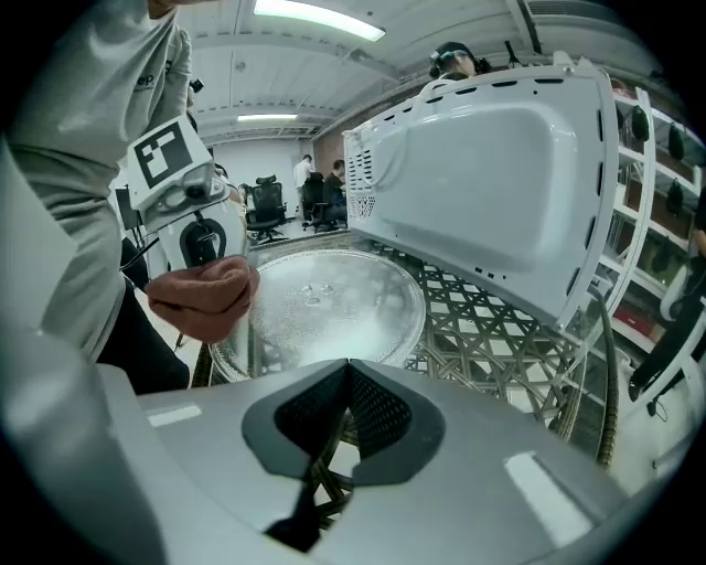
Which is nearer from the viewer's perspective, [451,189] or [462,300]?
[451,189]

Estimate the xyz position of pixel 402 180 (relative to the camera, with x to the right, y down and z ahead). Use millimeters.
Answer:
(68, -142, 210)

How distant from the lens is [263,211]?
2.208m

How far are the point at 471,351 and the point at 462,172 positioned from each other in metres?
0.181

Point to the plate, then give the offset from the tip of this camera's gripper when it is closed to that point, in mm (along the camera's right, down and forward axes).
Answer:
(330,305), offset (-22, -23, 99)

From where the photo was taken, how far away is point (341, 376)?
0.320 ft

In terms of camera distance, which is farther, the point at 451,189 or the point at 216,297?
the point at 451,189

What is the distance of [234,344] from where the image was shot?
146 millimetres

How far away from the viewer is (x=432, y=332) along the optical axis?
0.164 metres

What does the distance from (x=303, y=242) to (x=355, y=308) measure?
0.328m

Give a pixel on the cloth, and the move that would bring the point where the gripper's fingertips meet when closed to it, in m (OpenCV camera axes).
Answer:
[203, 295], offset (-0.108, -0.042, -0.005)

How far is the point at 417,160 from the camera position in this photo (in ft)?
0.573

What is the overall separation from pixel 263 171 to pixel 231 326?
5.251 meters

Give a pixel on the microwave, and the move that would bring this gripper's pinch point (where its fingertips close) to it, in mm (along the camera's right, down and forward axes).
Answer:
(485, 178), offset (132, -150, 11)

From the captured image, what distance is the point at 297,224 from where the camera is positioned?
3.560 meters

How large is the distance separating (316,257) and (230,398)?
0.254 meters

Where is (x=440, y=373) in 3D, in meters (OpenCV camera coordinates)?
(0.075, 0.080, 0.123)

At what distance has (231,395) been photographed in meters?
0.052

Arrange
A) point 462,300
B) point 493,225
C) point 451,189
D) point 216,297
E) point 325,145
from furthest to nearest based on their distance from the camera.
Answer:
point 325,145 > point 462,300 > point 451,189 > point 493,225 > point 216,297

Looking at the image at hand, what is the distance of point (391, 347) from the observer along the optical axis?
0.144 meters
